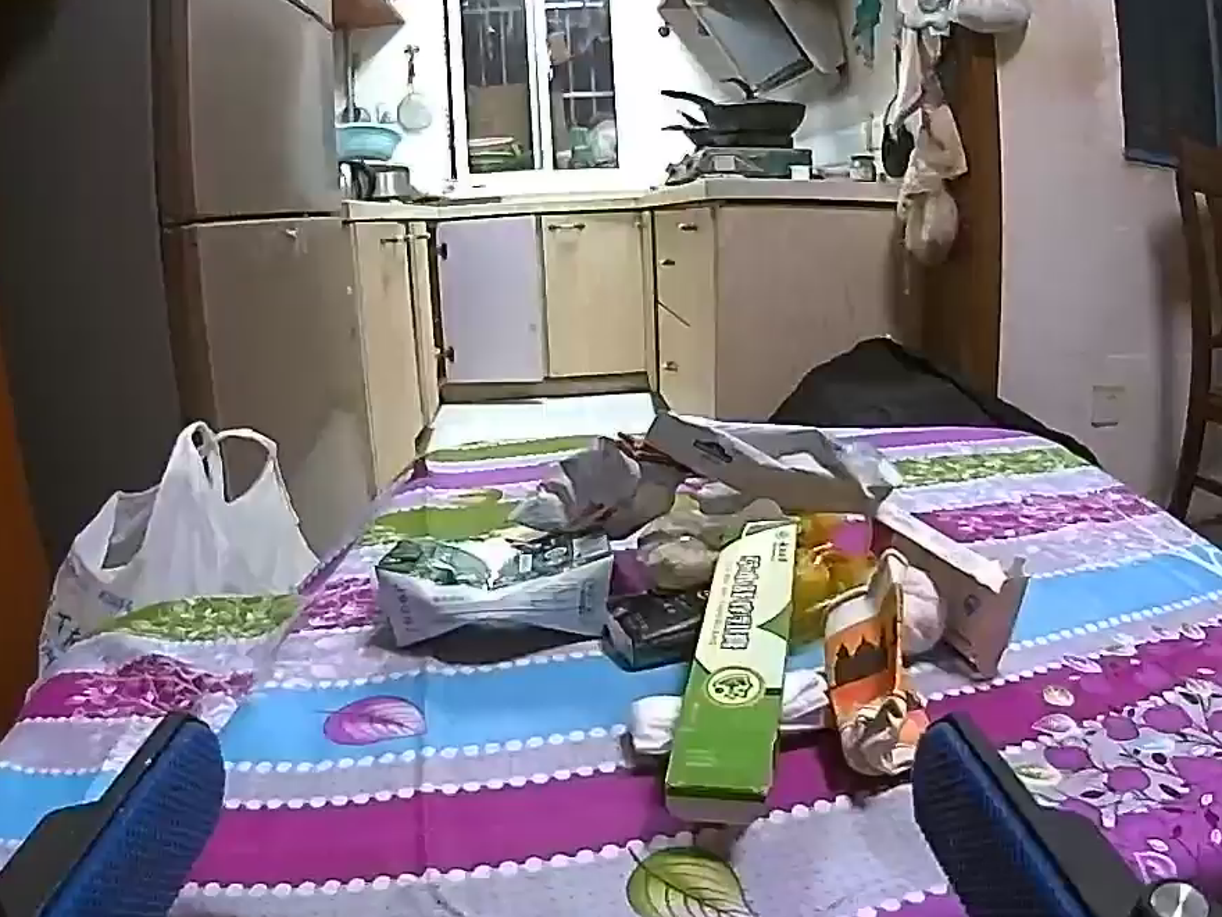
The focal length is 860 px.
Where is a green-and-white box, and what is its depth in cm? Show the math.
Position in the image: (735, 691)
Endpoints: (692, 661), (781, 679)
Size in pixels = √((781 - 692)² + (679 - 661)²) = 91 px
True size ≈ 3.4 cm
Distance from the camera = focal length · true size / size in pixels = 860 · 3.4 / 91 = 32.1 cm
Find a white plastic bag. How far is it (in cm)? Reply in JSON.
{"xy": [989, 0], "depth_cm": 136.9}
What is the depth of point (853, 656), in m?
0.330
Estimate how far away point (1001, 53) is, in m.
1.454
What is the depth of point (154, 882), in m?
0.087
